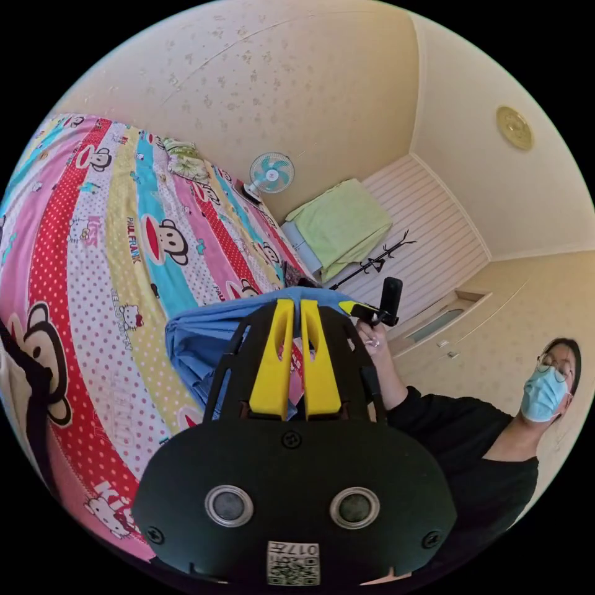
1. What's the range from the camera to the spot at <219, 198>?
82.4 cm
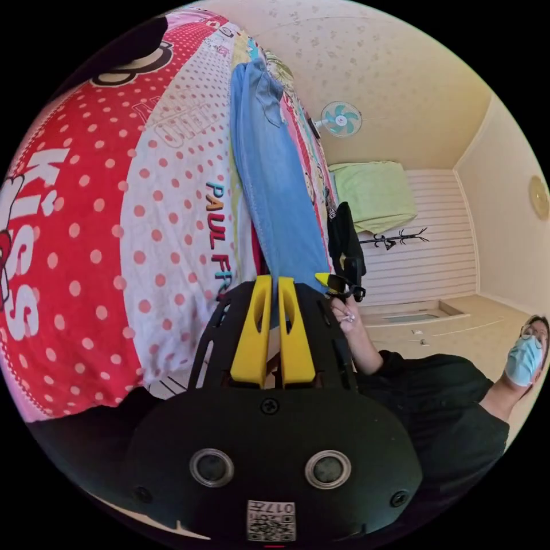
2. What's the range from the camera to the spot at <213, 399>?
4.7 cm
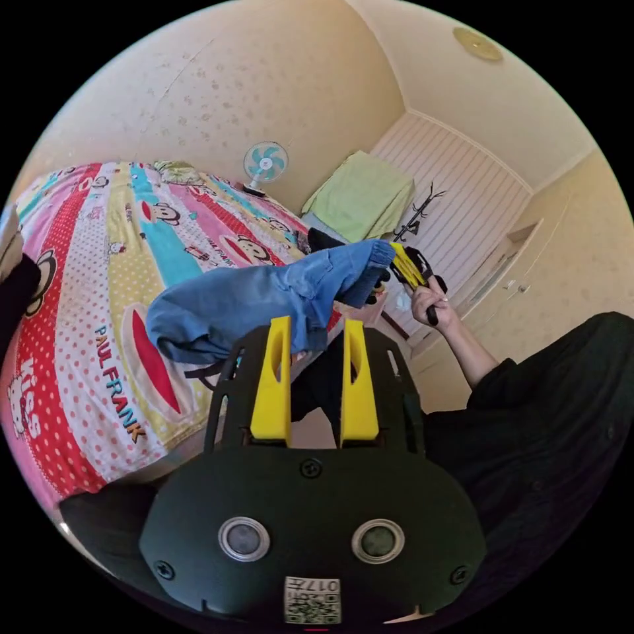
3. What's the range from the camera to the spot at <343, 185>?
180.8 cm
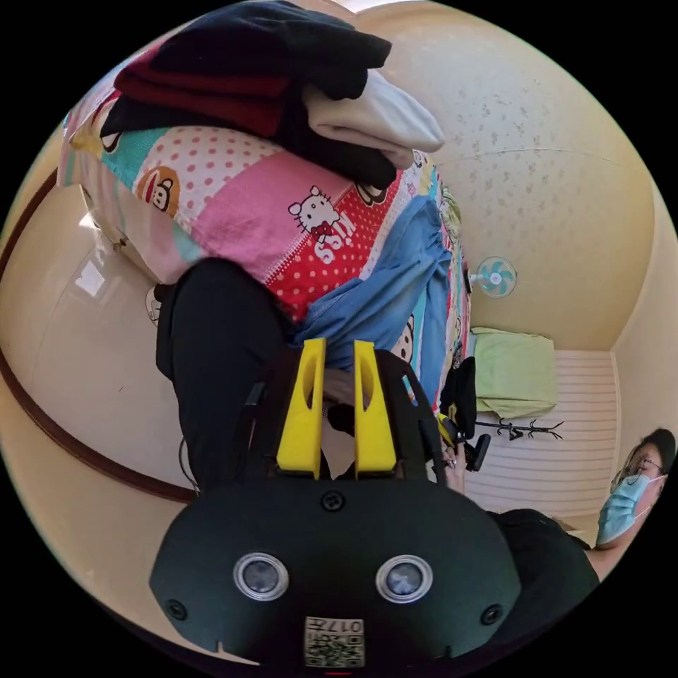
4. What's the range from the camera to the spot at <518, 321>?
175.1 cm
